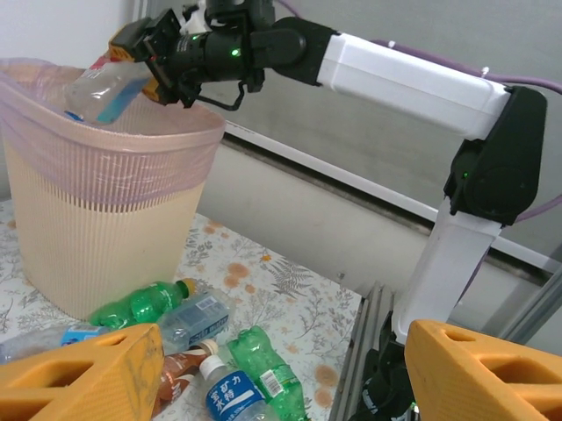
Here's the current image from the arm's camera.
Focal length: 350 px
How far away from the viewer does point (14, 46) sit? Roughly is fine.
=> Roughly 62 centimetres
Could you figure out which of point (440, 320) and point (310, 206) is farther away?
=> Point (310, 206)
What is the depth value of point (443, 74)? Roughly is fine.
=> Roughly 33 centimetres
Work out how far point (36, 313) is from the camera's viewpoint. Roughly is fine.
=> Roughly 48 centimetres
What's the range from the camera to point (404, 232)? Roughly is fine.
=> Roughly 82 centimetres
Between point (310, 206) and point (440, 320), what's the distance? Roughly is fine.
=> Roughly 50 centimetres
